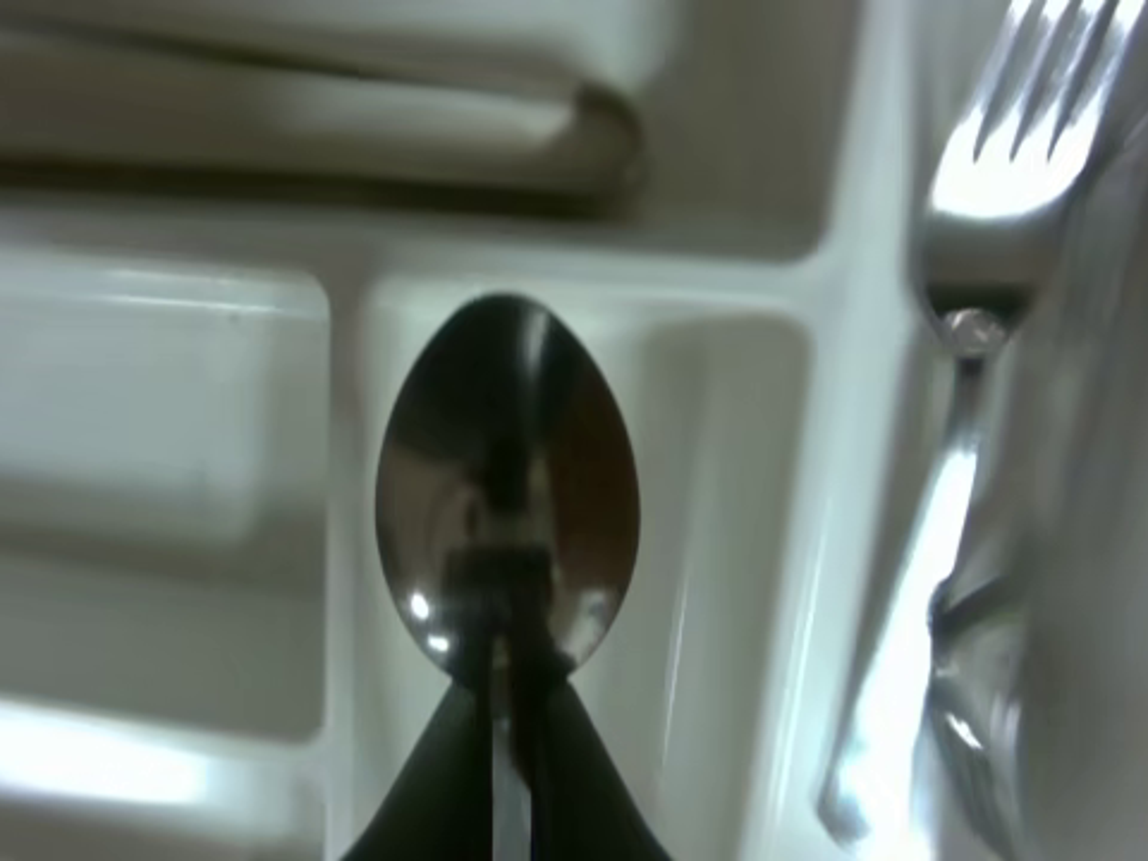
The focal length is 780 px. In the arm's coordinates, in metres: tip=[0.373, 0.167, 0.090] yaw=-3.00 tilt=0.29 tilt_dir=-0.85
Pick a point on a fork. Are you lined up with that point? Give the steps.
Fork: pixel (1020, 151)
Spot straight below the gripper: (571, 498)
Gap right in the image ~ 0.091 m
Gap up in the image ~ 0.079 m
Image right, in the arm's axes = (cos(yaw), sin(yaw)) = (cos(-3.00), sin(-3.00)) = (-0.990, -0.141)
Image up, in the arm's axes = (-sin(yaw), cos(yaw)) = (0.141, -0.990)
Move = gap right * image right + gap up * image up = 0.091 * (-0.990, -0.141) + 0.079 * (0.141, -0.990) = (-0.079, -0.091) m
Goal = tip + move = (0.373, 0.167) + (-0.079, -0.091) = (0.294, 0.076) m
Distance to move = sqrt((-0.079)**2 + (-0.091)**2) = 0.121 m
Lined up (within 0.02 m)? 0.121 >= 0.02, so no
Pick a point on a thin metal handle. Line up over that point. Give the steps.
Thin metal handle: pixel (864, 797)
Spot straight below the gripper: (571, 498)
Gap right in the image ~ 0.074 m
Gap up in the image ~ -0.074 m
Image right, in the arm's axes = (cos(yaw), sin(yaw)) = (cos(-3.00), sin(-3.00)) = (-0.990, -0.141)
Image up, in the arm's axes = (-sin(yaw), cos(yaw)) = (0.141, -0.990)
Move = gap right * image right + gap up * image up = 0.074 * (-0.990, -0.141) + (-0.074) * (0.141, -0.990) = (-0.084, 0.063) m
Goal = tip + move = (0.373, 0.167) + (-0.084, 0.063) = (0.289, 0.230) m
Distance to move = sqrt((-0.084)**2 + 0.063**2) = 0.105 m
Already lined up (within 0.02 m)? 0.105 >= 0.02, so no
